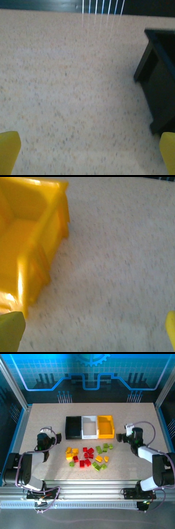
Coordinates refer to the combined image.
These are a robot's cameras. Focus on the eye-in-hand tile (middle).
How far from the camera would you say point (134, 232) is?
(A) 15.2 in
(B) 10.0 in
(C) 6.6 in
B
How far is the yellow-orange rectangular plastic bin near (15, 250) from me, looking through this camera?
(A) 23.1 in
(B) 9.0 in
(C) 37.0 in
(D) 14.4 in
B
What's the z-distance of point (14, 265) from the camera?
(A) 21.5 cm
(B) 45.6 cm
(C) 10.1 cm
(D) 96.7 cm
A
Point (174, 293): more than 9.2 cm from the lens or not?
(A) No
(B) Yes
B
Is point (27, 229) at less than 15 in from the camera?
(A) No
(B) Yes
B
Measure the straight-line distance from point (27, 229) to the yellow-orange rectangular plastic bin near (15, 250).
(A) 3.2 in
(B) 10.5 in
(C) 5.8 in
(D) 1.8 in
D
